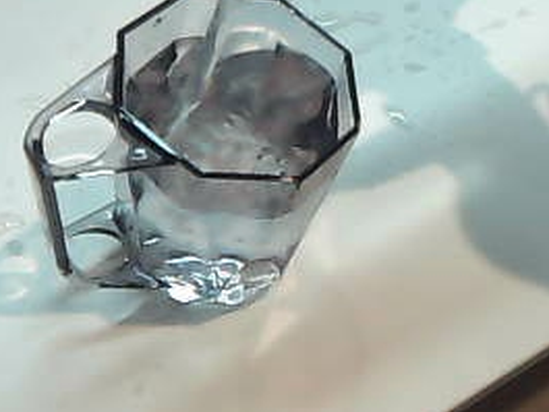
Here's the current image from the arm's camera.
farther-by the spot at pixel (21, 131) vs the spot at pixel (168, 191)	4.0 in
measured distance the spot at pixel (21, 131) to the mug @ (212, 174)	5.7 in
closer one (the mug @ (212, 174), the spot at pixel (235, 313))	the mug @ (212, 174)
the spot at pixel (286, 160) camera distance	12.5 in
